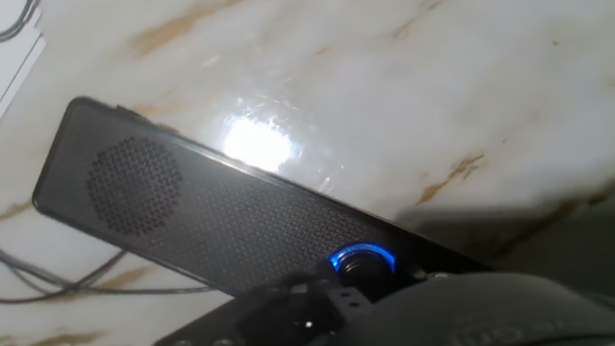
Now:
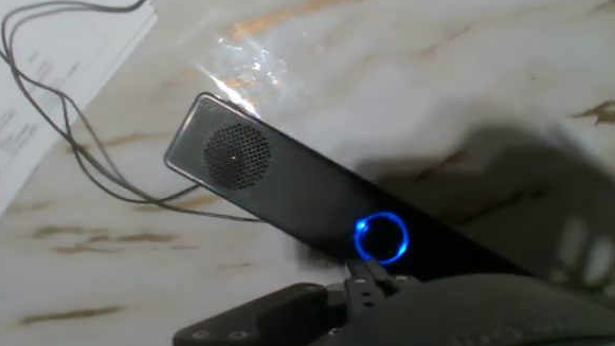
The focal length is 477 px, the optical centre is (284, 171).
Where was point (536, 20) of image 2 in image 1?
out of view
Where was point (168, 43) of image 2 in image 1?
[61, 75]
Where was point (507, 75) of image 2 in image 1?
[516, 40]
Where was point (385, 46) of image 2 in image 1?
[343, 29]
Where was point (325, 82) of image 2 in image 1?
[271, 90]
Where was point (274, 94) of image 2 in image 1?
[207, 117]
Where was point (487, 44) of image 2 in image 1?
[480, 5]
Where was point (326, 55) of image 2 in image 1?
[267, 55]
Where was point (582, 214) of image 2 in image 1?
out of view
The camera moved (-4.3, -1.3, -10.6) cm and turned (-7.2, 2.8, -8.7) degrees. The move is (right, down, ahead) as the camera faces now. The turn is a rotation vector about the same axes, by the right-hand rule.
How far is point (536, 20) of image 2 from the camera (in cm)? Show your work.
Same point in image 1: out of view, so can't triangulate
Depth: about 36.7 cm
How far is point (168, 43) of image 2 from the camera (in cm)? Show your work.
Same point in image 1: (61, 75)
Lens distortion: small
Without the rotation = (61, 75) rotated by (7.2, -2.8, 8.7) degrees = (46, -30)
Shift in x = 46 - 168 = -122 px
Pixels from centre = 46 - 284 = -238 px
Depth = (focal length * move right - pixels from centre * move ahead) / shift = (477 * (-4.3) - (-238) * (-10.6)) / (-122) = (-2051.1 - 2522.8) / (-122) = -4573.9 / (-122) = 37.5 cm
